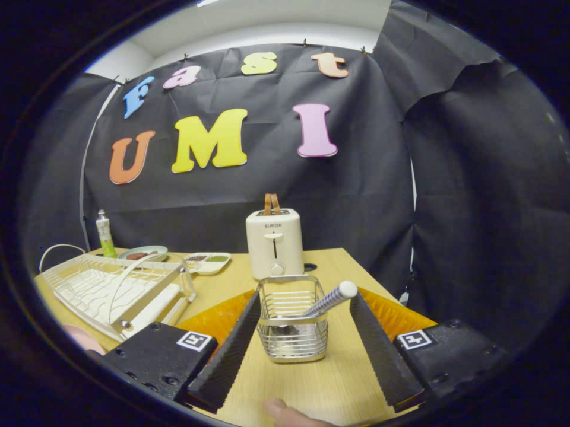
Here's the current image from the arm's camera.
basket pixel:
<291, 323>
